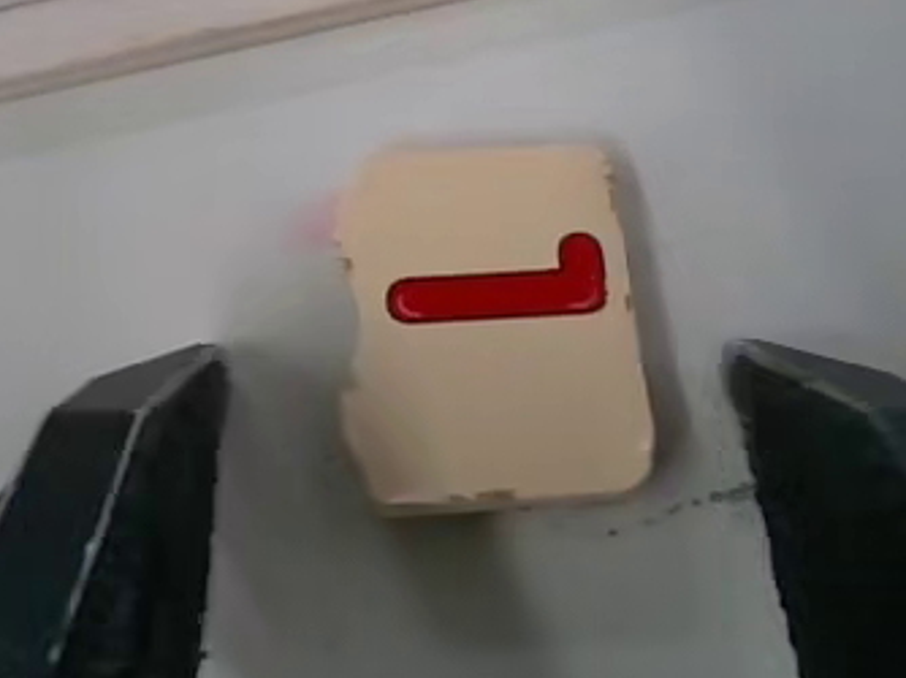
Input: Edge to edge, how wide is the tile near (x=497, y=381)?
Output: 2.6 centimetres
